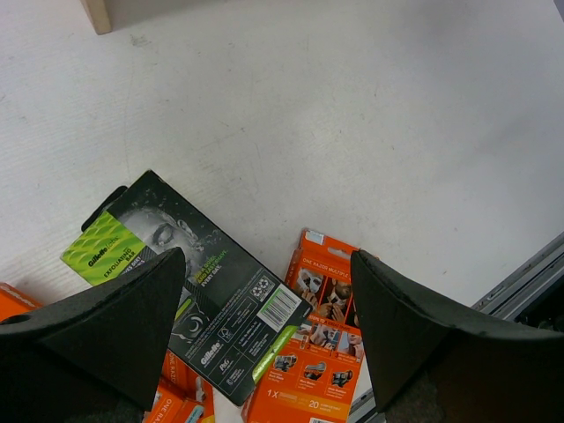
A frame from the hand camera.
The orange pack near <308, 385>: left or right of the hand? Tell me briefly. I'm going with right.
How distant is the black-and-lime-green cardboard box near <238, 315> from the gripper fingertips? Tell me briefly. roughly 14.3 cm
